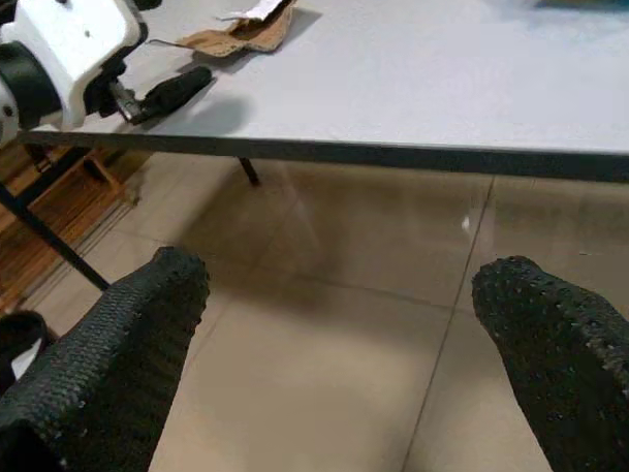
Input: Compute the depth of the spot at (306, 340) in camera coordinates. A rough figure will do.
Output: 910 mm
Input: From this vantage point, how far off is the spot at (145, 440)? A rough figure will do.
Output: 70 mm
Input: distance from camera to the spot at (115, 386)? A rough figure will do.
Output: 60 mm
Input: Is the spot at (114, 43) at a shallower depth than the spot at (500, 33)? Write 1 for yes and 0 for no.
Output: 1
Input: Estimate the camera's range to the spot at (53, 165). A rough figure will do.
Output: 884 mm
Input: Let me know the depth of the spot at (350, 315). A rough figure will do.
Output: 918 mm
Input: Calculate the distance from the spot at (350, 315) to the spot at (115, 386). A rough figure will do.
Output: 879 mm
